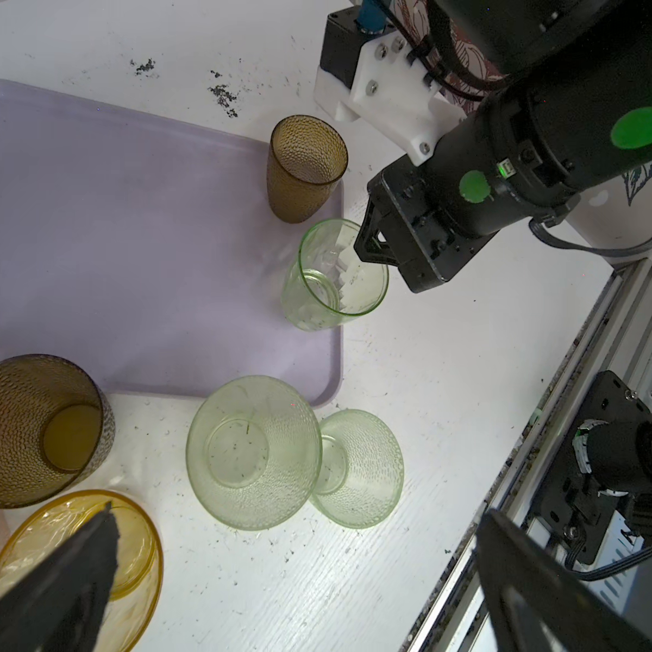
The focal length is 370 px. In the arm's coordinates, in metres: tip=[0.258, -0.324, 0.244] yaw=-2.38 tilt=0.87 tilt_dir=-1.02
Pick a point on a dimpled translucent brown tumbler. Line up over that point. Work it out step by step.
Dimpled translucent brown tumbler: pixel (306, 145)
Going straight down, the gripper lands at: (240, 501)
Error right in the picture: about 0.059 m
Error up in the picture: about 0.303 m
Picture right, in the arm's axes = (cos(yaw), sin(yaw)) = (cos(-2.38), sin(-2.38)) = (-0.724, -0.690)
Picture up, in the arm's axes = (-sin(yaw), cos(yaw)) = (0.690, -0.724)
Move = error right * picture right + error up * picture up = 0.059 * (-0.724, -0.690) + 0.303 * (0.690, -0.724) = (0.166, -0.260) m
Goal = tip + move = (0.258, -0.324) + (0.166, -0.260) = (0.424, -0.584) m
Distance to move = sqrt(0.166^2 + (-0.260)^2) = 0.308 m
Already lined up (within 0.02 m)? 0.308 >= 0.02, so no
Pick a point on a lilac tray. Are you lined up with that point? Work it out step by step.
Lilac tray: pixel (89, 238)
Going straight down, the gripper lands at: (240, 501)
Error right in the picture: about -0.136 m
Error up in the picture: about 0.203 m
Picture right, in the arm's axes = (cos(yaw), sin(yaw)) = (cos(-2.38), sin(-2.38)) = (-0.724, -0.690)
Picture up, in the arm's axes = (-sin(yaw), cos(yaw)) = (0.690, -0.724)
Move = error right * picture right + error up * picture up = -0.136 * (-0.724, -0.690) + 0.203 * (0.690, -0.724) = (0.239, -0.053) m
Goal = tip + move = (0.258, -0.324) + (0.239, -0.053) = (0.497, -0.377) m
Distance to move = sqrt(0.239^2 + (-0.053)^2) = 0.245 m
Lined up (within 0.02 m)? 0.245 >= 0.02, so no
